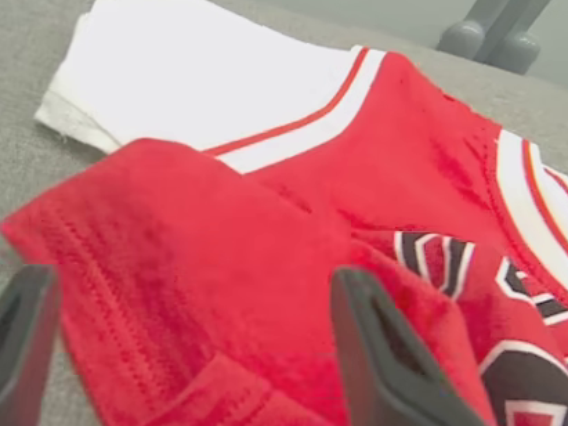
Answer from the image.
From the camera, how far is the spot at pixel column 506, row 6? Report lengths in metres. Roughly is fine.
Its depth is about 0.71 m.

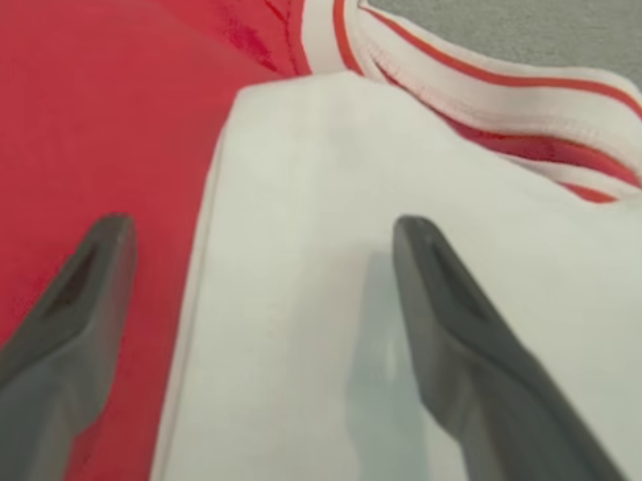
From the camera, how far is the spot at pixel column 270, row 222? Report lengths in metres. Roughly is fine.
Its depth is about 0.11 m.

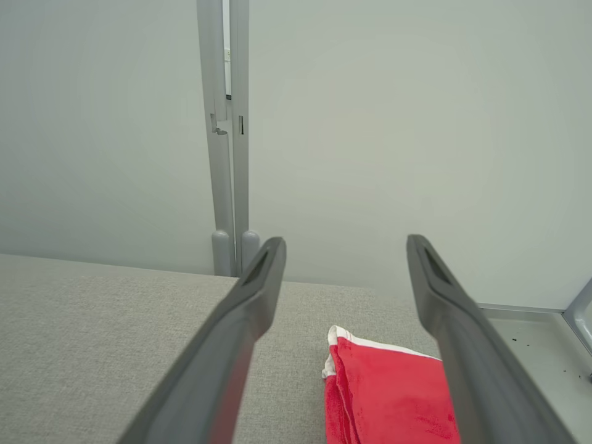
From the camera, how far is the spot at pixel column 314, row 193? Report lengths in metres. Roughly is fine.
Its depth is about 0.68 m.

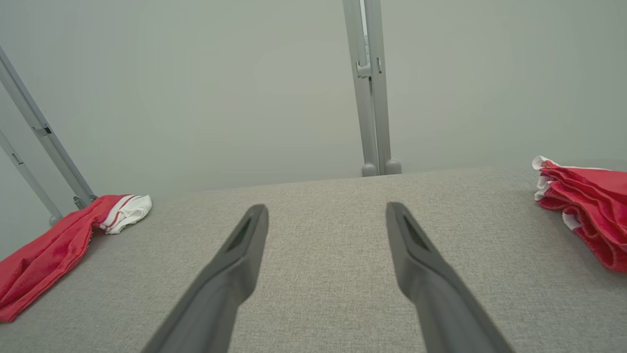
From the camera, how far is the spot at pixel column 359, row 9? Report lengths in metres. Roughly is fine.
Its depth is about 0.65 m.

